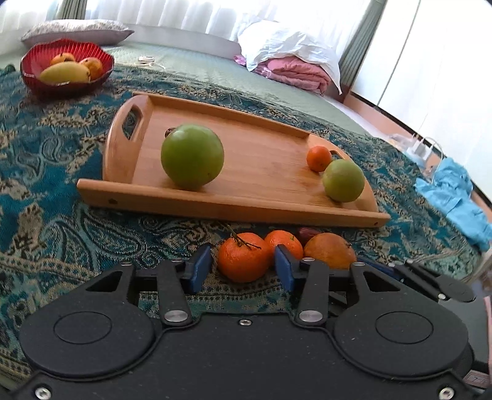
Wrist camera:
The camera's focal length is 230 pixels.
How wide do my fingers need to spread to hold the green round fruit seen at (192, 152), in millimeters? 55
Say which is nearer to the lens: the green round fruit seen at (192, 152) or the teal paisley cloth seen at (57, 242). teal paisley cloth
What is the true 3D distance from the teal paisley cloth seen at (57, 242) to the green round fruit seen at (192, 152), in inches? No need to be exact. 5
